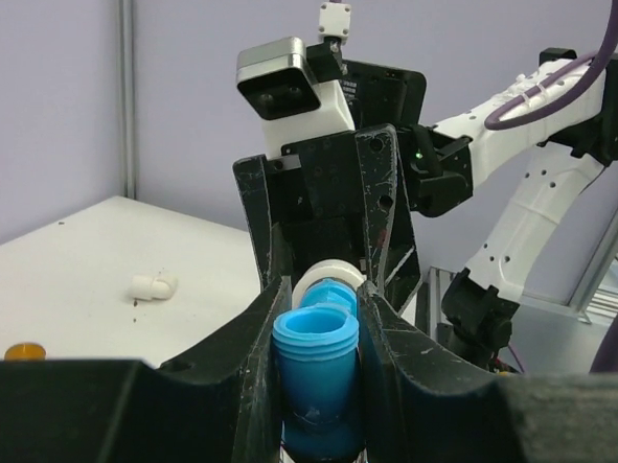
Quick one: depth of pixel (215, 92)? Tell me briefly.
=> Relative to the camera, pixel (215, 92) sits at a depth of 86.4 cm.
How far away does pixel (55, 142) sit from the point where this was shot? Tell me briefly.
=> The distance from the camera to pixel (55, 142) is 77.2 cm.
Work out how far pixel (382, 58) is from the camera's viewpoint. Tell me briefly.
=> The z-distance from the camera to pixel (382, 58) is 75.2 cm.
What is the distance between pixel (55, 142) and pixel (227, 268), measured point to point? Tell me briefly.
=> Pixel (55, 142) and pixel (227, 268) are 39.9 cm apart.
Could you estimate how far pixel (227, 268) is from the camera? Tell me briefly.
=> The distance from the camera to pixel (227, 268) is 75.4 cm.
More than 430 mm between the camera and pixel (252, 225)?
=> No
